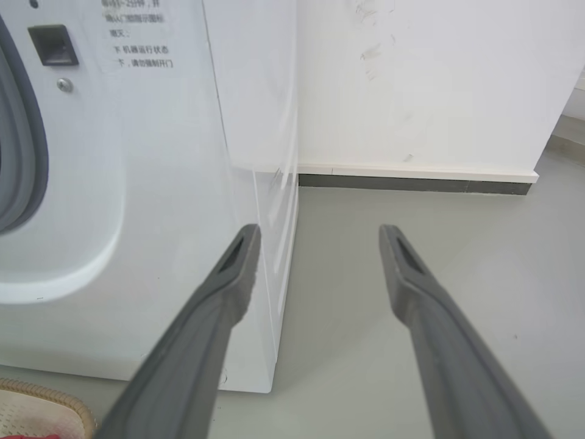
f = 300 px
Tell me which of pixel (69, 163) and pixel (354, 60) is more distant from the lens.
Answer:
pixel (354, 60)
Where along the depth axis is pixel (328, 368), counting from the camera in centimeters?
Answer:
50.8 centimetres
Is the gap between the camera and pixel (487, 250) smaller than 40 centimetres? Yes or no?
Answer:
no
90 centimetres — is pixel (93, 407) closer than that to the camera? Yes or no?
Answer:
yes
what is distance of pixel (145, 105) to the camera
(in centimeters)
Answer:
18.0 centimetres
Estimate the distance from the camera to pixel (365, 136). (in centimeters)
Answer:
80.8 centimetres
How far is pixel (365, 136) to pixel (487, 250) in centimeters?
Answer:
42.4 centimetres
